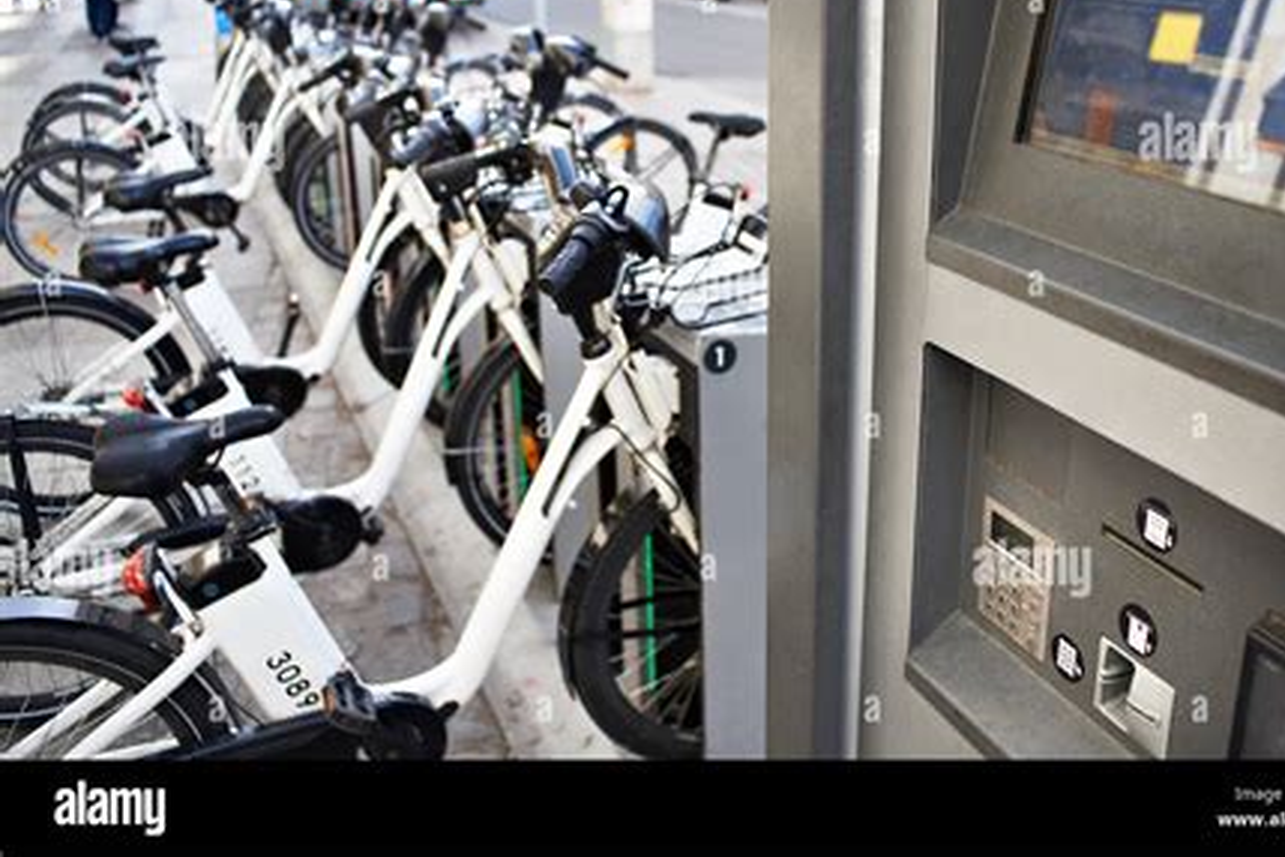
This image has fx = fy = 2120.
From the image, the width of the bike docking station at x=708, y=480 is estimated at 0.9 feet.
